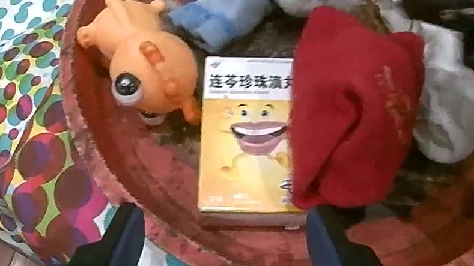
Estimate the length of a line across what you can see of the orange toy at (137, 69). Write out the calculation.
True span ≈ 4.3 cm
Opposite edges: (112, 85), (183, 40)
Apparent span = √((183 − 112)² + (85 − 40)²) = 84 px
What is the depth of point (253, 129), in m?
0.175
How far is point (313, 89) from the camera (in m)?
0.144
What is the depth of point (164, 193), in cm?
19.0
